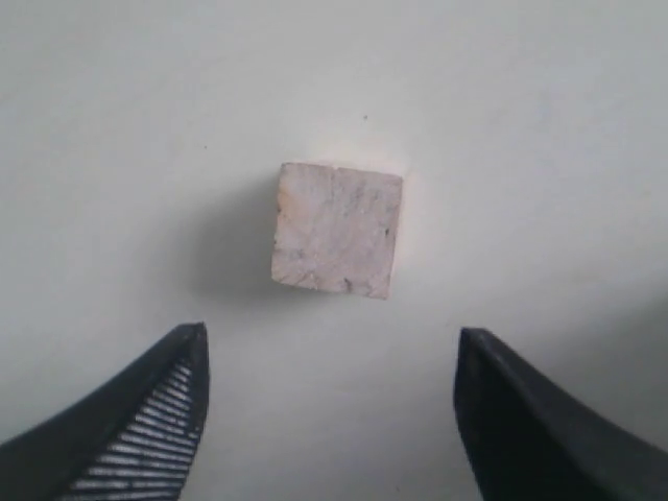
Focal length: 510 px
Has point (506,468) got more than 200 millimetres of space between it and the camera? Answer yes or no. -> no
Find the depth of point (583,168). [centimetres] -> 18 centimetres
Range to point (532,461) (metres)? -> 0.08 metres
